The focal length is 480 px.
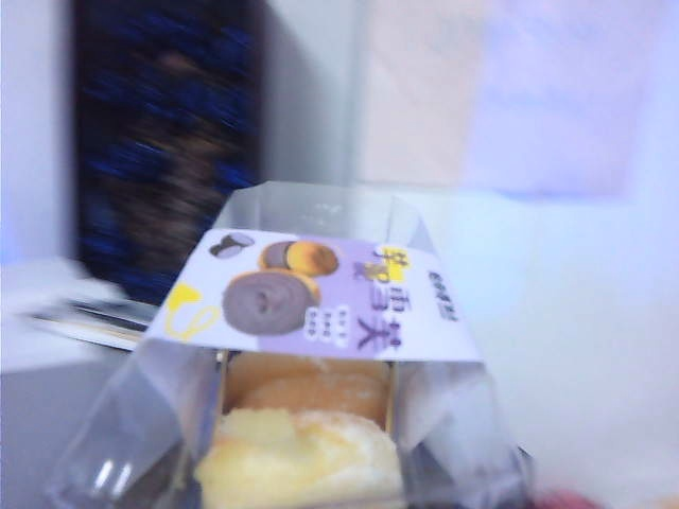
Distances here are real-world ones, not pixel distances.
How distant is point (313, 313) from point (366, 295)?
13 millimetres

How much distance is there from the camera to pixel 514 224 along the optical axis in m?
0.531

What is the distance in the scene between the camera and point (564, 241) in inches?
21.26

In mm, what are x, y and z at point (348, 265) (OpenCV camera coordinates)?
(1, 3, 108)

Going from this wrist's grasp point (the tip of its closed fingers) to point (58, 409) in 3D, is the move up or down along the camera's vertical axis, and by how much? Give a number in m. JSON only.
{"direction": "down", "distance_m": 0.060}

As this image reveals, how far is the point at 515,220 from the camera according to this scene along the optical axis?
1.737ft

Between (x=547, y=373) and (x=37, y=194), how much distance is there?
726 millimetres

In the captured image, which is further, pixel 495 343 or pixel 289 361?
pixel 495 343

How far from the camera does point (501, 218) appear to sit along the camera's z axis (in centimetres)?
52.8

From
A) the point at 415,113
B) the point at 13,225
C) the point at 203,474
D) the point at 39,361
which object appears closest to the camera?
the point at 203,474

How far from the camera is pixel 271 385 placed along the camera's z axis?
0.091m

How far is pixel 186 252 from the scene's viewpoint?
59.1cm

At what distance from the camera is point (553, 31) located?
473mm

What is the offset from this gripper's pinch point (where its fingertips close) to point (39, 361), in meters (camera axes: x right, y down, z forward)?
(-0.208, 0.040, 0.248)

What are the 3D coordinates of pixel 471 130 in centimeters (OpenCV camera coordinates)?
(13.0, -12.6, 49.8)

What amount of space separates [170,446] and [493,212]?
0.485 meters

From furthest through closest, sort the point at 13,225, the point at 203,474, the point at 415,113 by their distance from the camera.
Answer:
1. the point at 13,225
2. the point at 415,113
3. the point at 203,474

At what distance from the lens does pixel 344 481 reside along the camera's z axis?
83mm

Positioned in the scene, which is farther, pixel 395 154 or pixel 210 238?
pixel 395 154

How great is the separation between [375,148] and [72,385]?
1.115 ft

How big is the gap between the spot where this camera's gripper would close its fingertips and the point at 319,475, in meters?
0.013

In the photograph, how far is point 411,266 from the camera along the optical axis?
4.43 inches

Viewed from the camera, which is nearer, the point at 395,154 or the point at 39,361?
the point at 39,361

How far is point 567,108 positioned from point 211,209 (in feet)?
1.361

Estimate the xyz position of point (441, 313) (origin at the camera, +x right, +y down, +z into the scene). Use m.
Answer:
(0.020, 0.012, 0.100)

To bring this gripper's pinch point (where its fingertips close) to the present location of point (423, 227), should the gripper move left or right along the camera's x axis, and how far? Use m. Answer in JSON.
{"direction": "right", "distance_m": 0.093}

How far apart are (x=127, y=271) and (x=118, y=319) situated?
201mm
